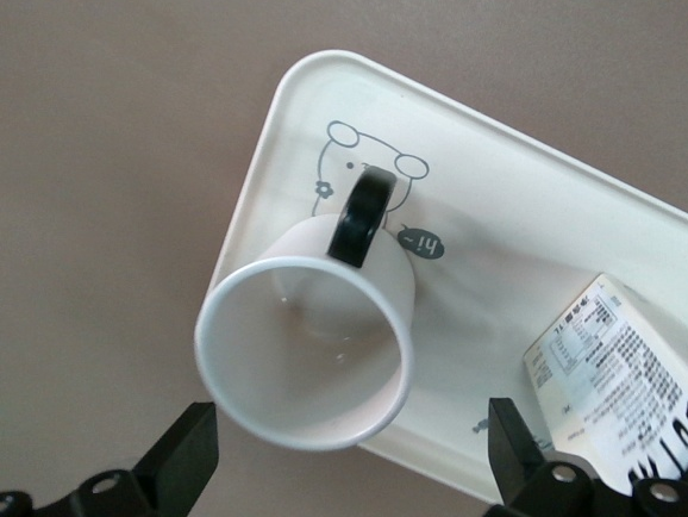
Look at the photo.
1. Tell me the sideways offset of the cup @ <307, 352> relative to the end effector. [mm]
It comes to 36 mm to the left.
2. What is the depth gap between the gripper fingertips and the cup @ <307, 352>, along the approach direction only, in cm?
Around 11.3 cm forward.
